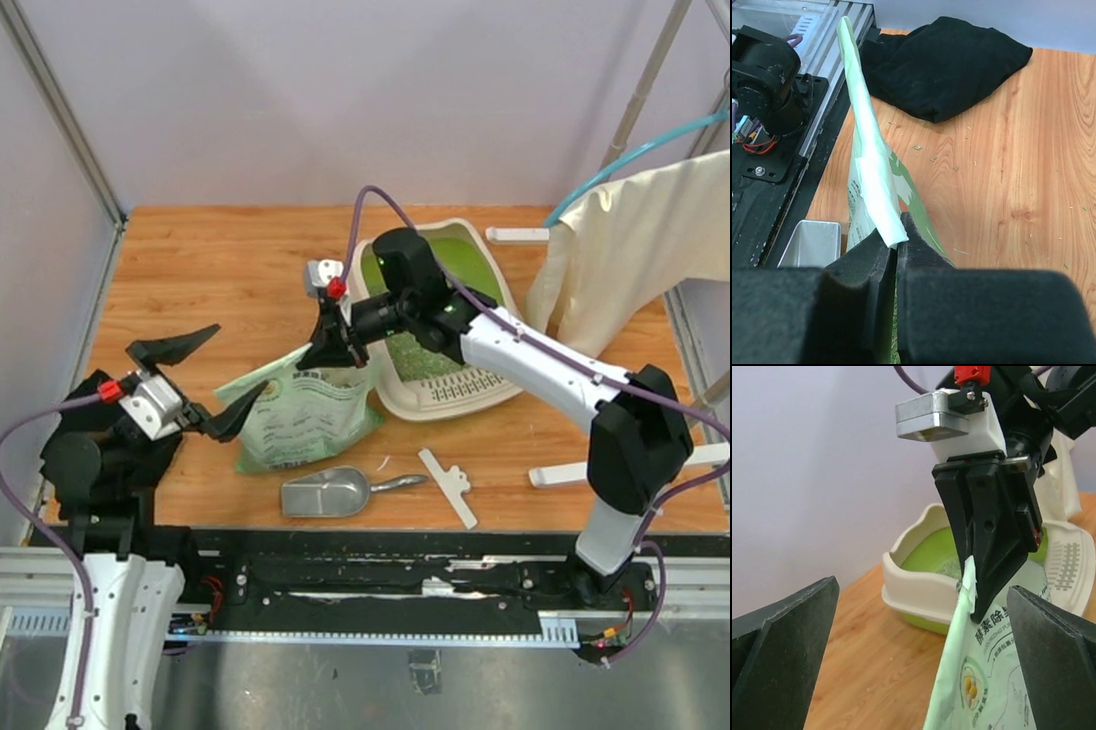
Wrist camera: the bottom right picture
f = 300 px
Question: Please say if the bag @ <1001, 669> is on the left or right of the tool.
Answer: right

